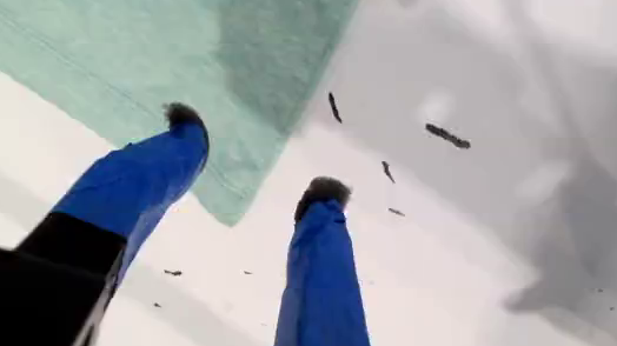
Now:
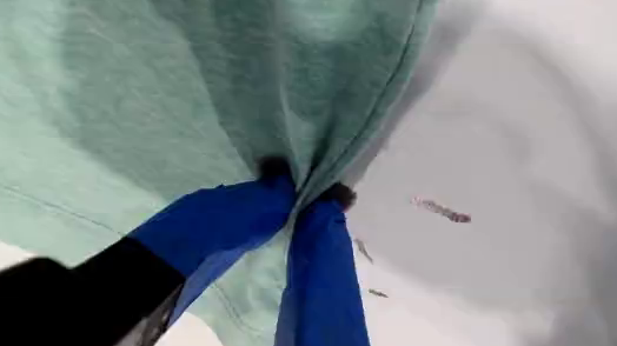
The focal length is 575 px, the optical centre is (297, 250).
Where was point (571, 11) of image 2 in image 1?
out of view
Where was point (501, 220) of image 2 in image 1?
[498, 147]
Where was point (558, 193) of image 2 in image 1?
[543, 124]
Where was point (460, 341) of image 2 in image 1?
[461, 260]
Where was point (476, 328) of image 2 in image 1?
[474, 248]
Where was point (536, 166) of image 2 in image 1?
[526, 99]
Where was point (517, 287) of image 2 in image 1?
[508, 209]
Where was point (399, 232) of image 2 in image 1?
[418, 155]
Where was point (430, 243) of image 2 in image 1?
[441, 165]
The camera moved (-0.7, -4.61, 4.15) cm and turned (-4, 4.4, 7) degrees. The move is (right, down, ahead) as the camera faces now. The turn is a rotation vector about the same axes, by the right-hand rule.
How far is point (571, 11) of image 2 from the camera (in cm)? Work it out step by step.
In image 1: out of view, so can't triangulate
Estimated depth ≈ 11.5 cm
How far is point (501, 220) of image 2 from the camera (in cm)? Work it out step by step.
In image 1: (498, 147)
Lens distortion: small
Without the rotation = (498, 147) rotated by (4, -4.4, -7) degrees = (436, 87)
Disparity in y = 87 - 220 = -133 px
Pixels from centre = 87 - 250 = -163 px
Depth = (focal length × move down - pixels from centre × move ahead) / disparity = (575 × (-4.61) - (-163) × 4.15) / (-133) = (-2650.75 - (-676.45)) / (-133) = -1974.3 / (-133) = 14.8 cm
